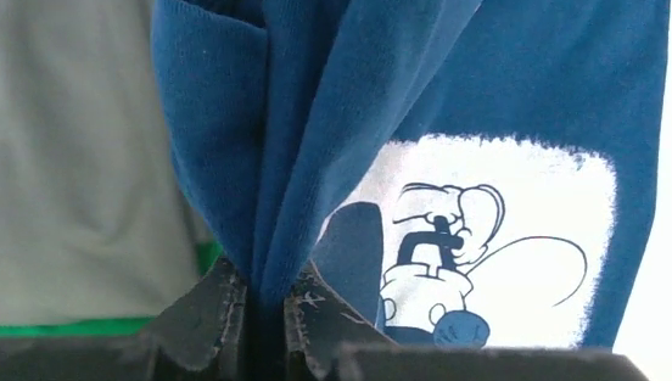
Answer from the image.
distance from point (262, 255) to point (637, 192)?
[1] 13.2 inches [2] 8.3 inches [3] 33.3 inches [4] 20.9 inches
2
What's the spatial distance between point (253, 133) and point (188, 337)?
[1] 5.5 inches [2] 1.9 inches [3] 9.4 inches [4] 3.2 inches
2
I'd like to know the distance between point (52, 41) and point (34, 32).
0.5 inches
